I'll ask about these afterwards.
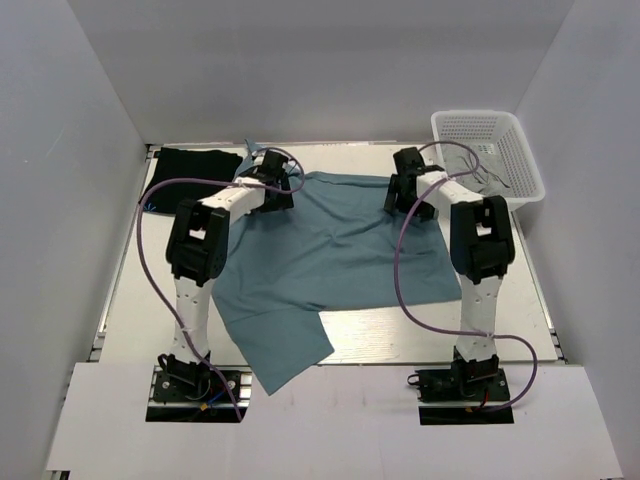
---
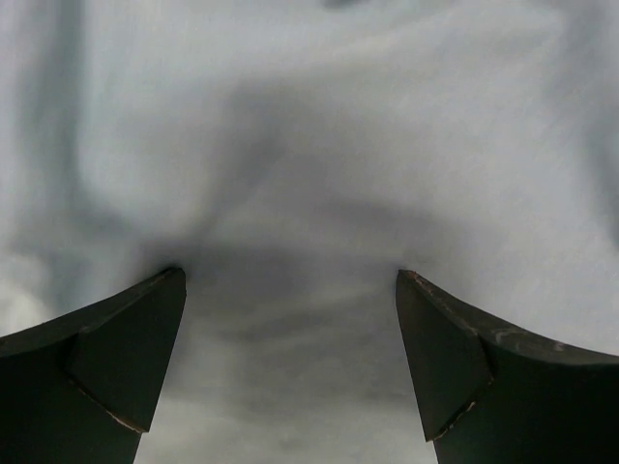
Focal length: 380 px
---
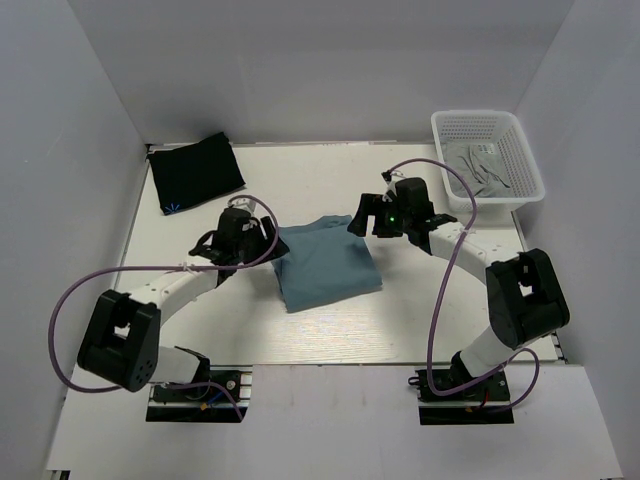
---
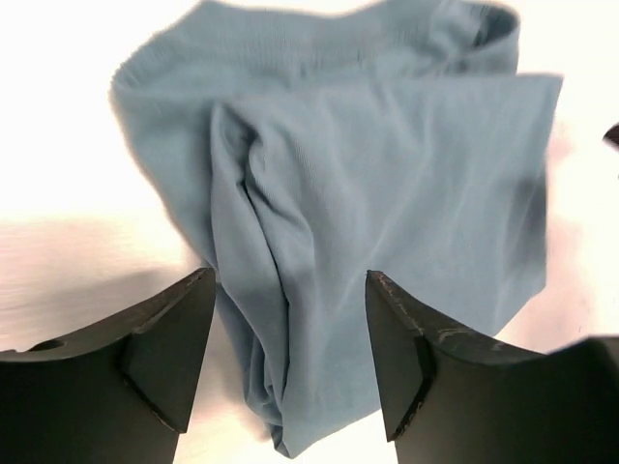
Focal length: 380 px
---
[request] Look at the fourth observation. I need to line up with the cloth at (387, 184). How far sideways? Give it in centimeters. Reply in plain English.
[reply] For the fingers to line up with the cloth at (387, 184), the hand should shift 5.2 centimetres right.
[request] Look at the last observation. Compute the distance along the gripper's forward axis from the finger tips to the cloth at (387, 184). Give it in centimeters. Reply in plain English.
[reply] The approach-axis offset between the TCP and the cloth at (387, 184) is 7.5 centimetres.
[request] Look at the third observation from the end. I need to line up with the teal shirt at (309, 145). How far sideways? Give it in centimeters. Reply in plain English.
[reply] I need to move sideways to line up with the teal shirt at (309, 145), and the move is 0.8 centimetres right.
